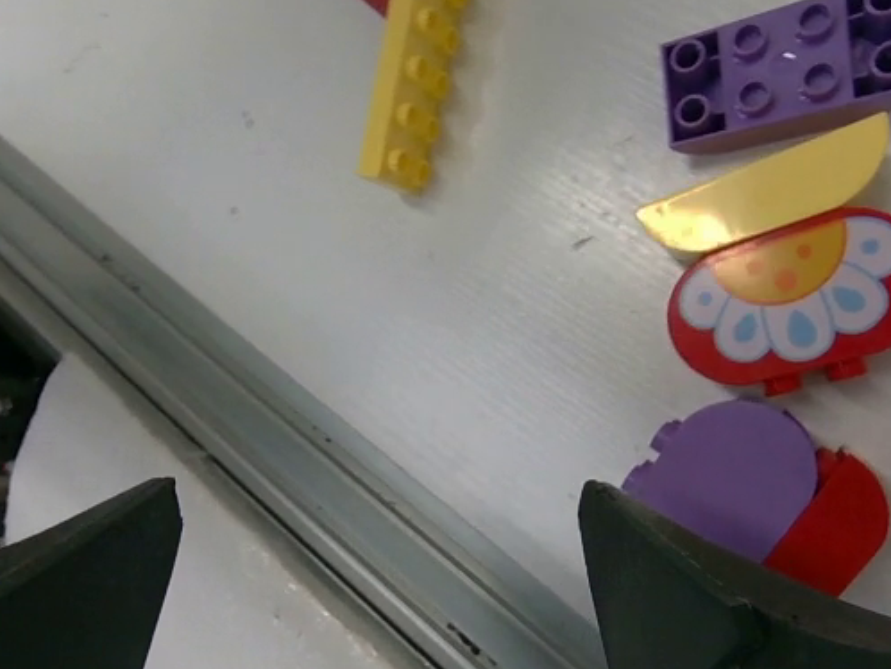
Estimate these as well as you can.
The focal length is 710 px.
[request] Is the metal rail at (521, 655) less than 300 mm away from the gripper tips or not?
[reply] Yes
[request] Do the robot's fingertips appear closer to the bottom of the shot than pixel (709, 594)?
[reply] No
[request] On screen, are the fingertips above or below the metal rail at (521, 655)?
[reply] Above
